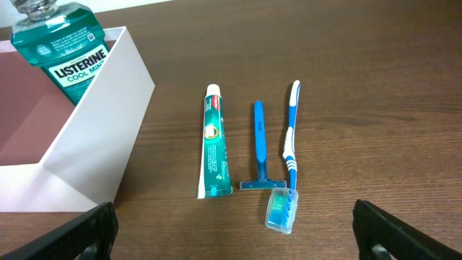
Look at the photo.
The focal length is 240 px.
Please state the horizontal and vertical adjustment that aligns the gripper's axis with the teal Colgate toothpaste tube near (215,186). Left 1.3 cm, down 7.1 cm
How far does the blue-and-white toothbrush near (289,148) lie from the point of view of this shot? 23.9 cm
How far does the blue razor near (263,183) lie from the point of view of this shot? 22.3 cm
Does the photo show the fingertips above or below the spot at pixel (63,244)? Above
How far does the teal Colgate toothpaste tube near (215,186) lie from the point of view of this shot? 22.3 cm
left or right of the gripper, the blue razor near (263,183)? Right
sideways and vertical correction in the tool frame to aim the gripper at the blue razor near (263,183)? Right 3.3 cm, down 6.9 cm
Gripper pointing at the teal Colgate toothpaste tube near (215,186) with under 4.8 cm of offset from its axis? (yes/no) No
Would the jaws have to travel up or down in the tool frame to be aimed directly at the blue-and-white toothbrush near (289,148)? Down
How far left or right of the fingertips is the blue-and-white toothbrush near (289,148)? Right 6.1 cm
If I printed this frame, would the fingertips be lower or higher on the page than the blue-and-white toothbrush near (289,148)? Lower
